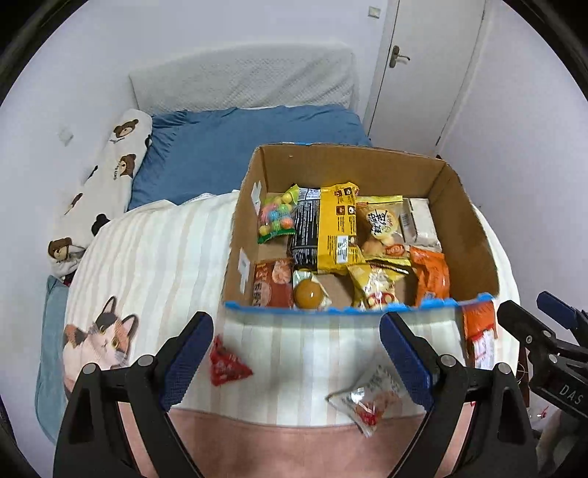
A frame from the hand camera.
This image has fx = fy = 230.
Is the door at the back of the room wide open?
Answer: No, the door looks closed.
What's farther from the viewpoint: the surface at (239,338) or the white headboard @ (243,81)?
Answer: white headboard @ (243,81)
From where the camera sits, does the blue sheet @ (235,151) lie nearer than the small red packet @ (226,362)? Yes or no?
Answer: no
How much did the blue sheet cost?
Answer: Can't tell from the photo
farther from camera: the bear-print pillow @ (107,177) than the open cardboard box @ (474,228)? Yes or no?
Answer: yes
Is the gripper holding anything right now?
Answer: No, nothing
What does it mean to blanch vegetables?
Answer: Boil briefly, then cool in ice water
